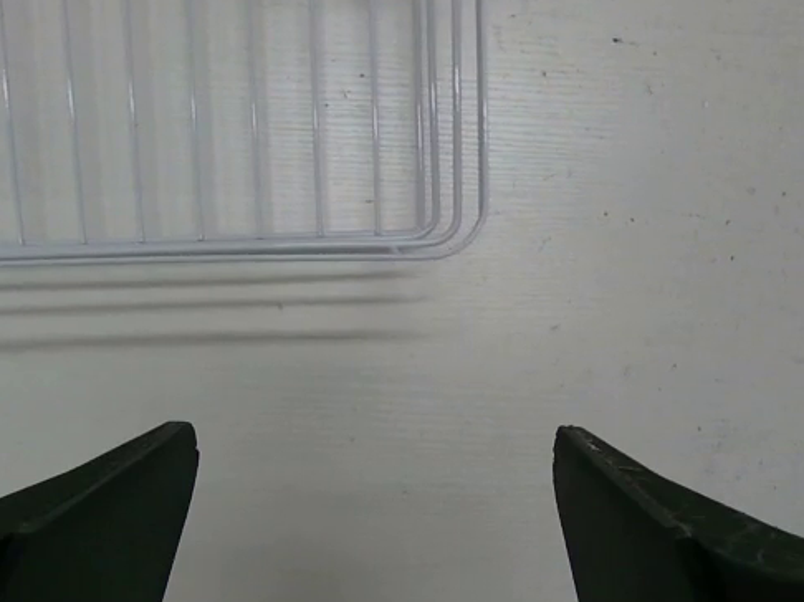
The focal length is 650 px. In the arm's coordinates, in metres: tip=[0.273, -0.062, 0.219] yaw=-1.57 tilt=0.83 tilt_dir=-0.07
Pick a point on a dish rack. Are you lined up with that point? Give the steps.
Dish rack: pixel (78, 111)
Spot straight below the gripper: (355, 375)
Gap right in the picture ~ -0.146 m
Gap up in the picture ~ 0.139 m
Picture right, in the arm's axes = (cos(yaw), sin(yaw)) = (cos(-1.57), sin(-1.57)) = (0.001, -1.000)
Picture up, in the arm's axes = (-sin(yaw), cos(yaw)) = (1.000, 0.001)
Move = gap right * picture right + gap up * picture up = -0.146 * (0.001, -1.000) + 0.139 * (1.000, 0.001) = (0.139, 0.146) m
Goal = tip + move = (0.273, -0.062) + (0.139, 0.146) = (0.412, 0.084) m
Distance to move = sqrt(0.139**2 + 0.146**2) = 0.202 m
Lined up (within 0.02 m)? 0.202 >= 0.02, so no
